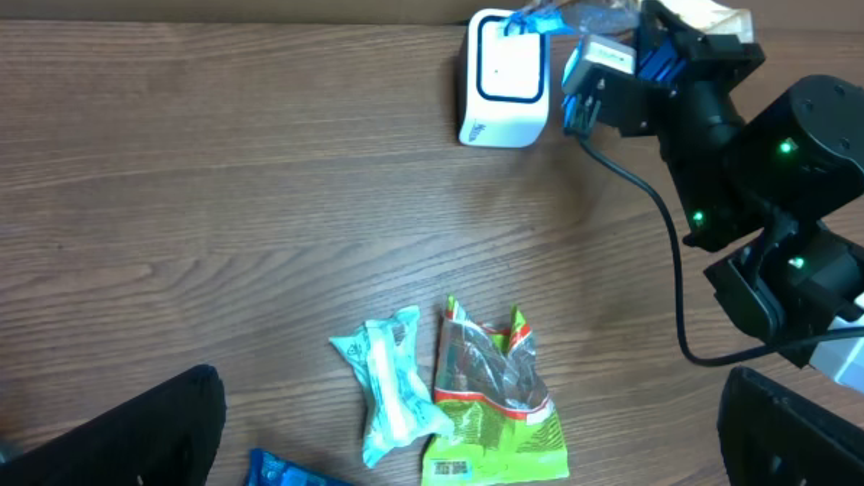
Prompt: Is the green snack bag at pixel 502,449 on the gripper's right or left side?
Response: Right

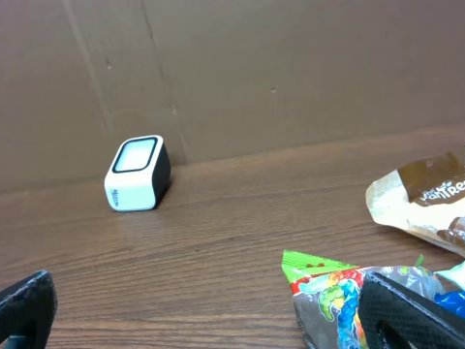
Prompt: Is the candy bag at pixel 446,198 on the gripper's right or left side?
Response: Right

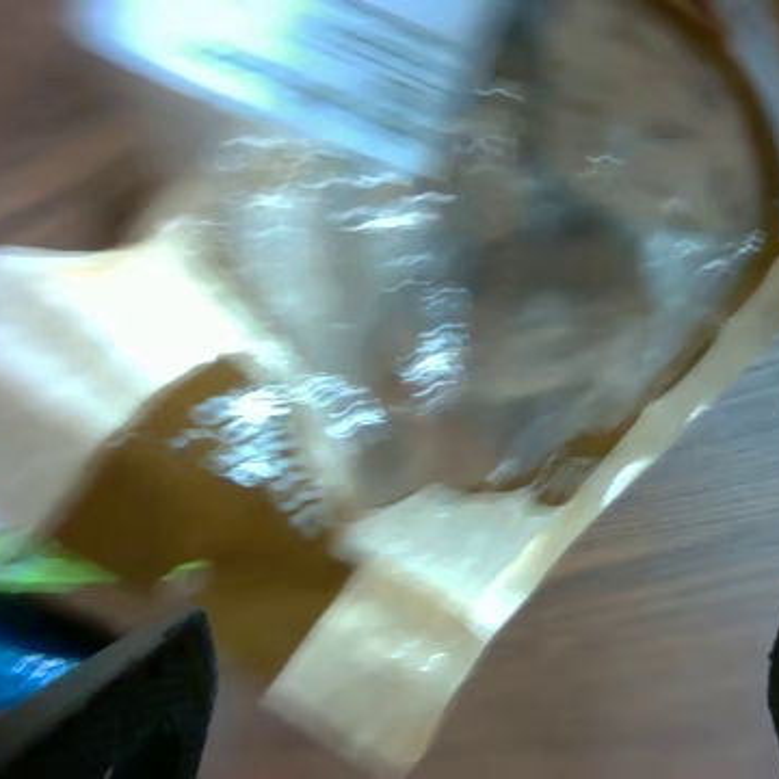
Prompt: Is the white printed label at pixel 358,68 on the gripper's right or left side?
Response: Left

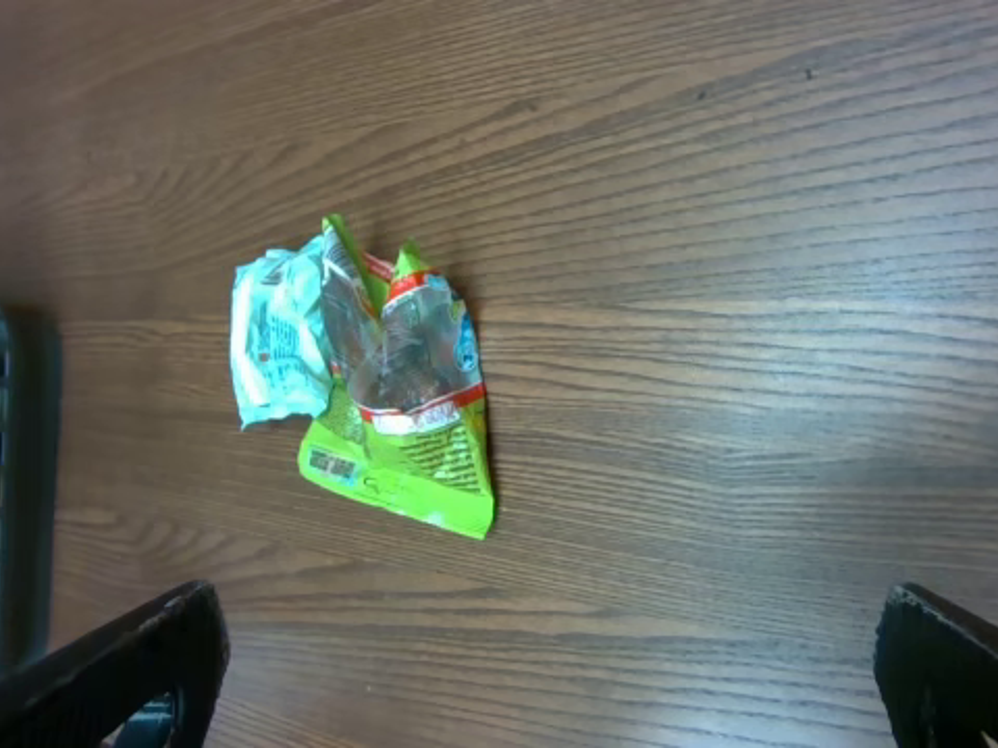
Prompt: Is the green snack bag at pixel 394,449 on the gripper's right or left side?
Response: Left

